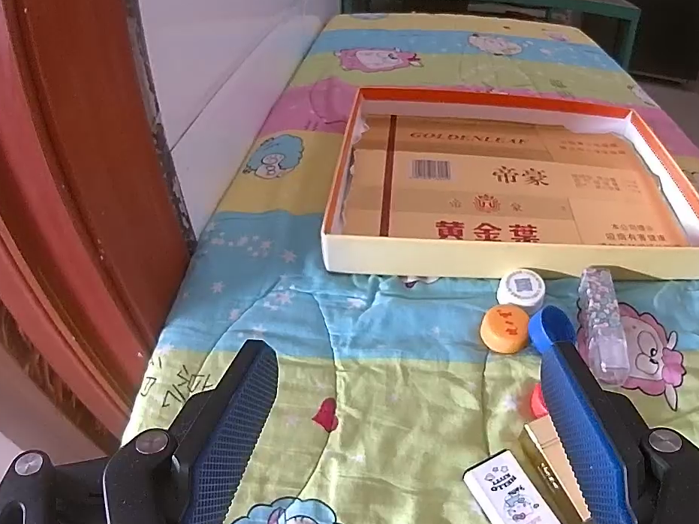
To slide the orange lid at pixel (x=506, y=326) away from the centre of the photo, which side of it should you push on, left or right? left
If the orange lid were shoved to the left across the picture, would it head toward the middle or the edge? the middle
